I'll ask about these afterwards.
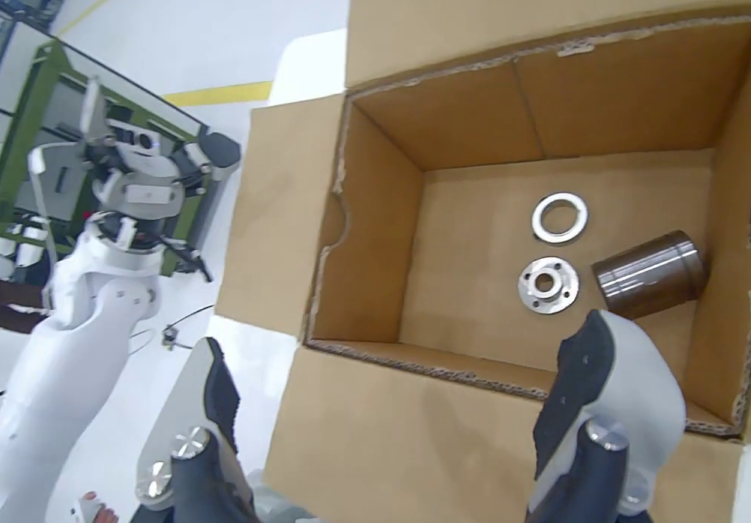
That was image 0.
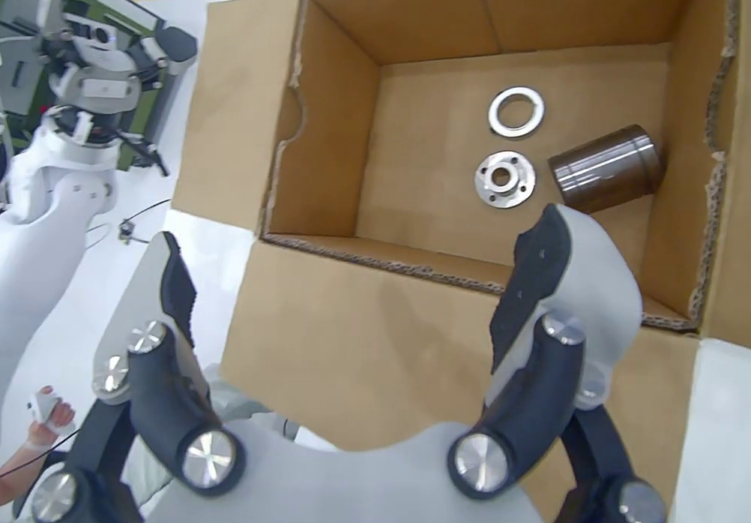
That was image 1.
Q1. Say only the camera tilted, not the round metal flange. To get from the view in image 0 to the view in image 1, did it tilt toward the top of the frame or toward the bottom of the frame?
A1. Toward the bottom of the frame

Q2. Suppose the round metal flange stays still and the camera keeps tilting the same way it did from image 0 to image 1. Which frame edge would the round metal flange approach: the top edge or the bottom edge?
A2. The top edge

